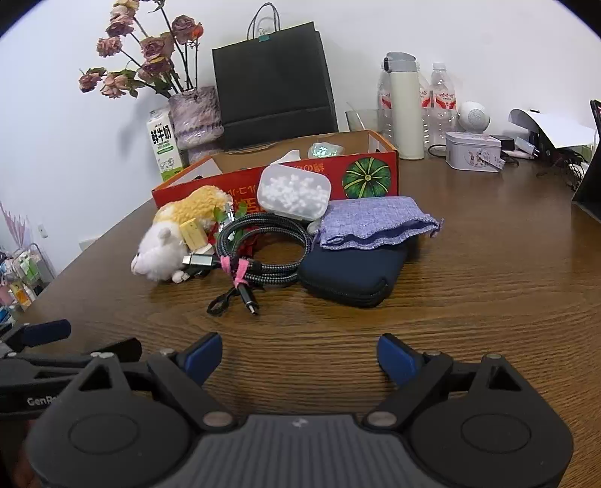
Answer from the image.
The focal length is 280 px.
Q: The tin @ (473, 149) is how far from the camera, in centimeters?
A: About 39.4 cm
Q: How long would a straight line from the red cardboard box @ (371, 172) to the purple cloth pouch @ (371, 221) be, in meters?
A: About 0.118 m
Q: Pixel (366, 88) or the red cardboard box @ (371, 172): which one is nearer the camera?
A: The red cardboard box @ (371, 172)
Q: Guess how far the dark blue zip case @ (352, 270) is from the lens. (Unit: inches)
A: About 7.3 in
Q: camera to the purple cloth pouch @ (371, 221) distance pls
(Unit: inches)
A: About 8.3 in
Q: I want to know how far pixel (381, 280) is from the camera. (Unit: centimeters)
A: About 17.9 cm
